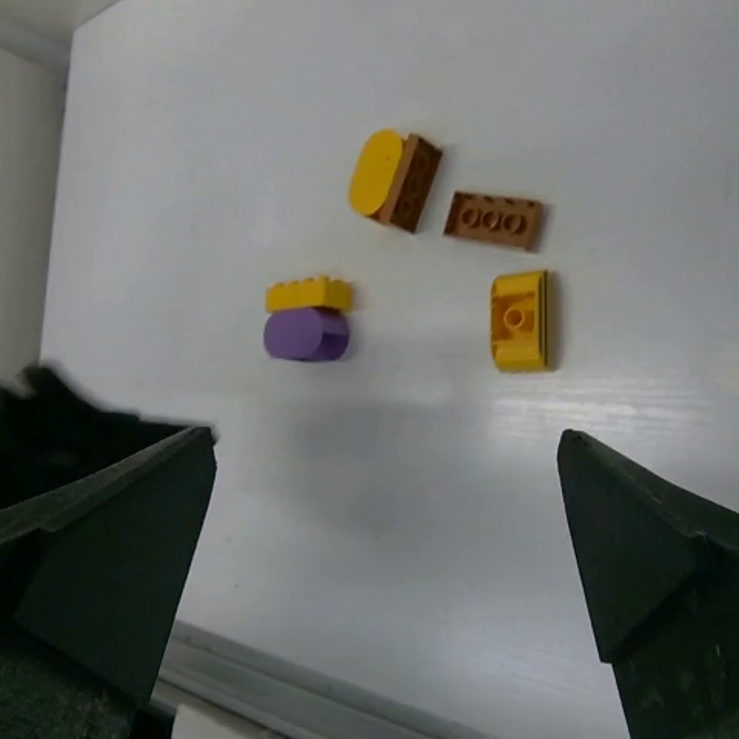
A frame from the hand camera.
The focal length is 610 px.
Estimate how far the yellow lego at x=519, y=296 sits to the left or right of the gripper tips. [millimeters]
right: 72 millimeters
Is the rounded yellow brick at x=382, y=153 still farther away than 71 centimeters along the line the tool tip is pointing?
no
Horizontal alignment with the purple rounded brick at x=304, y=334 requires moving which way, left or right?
left
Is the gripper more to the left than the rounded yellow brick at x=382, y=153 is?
no
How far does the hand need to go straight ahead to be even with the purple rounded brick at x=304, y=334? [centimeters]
around 22.6 centimeters
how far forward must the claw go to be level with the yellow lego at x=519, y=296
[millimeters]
around 187 millimeters
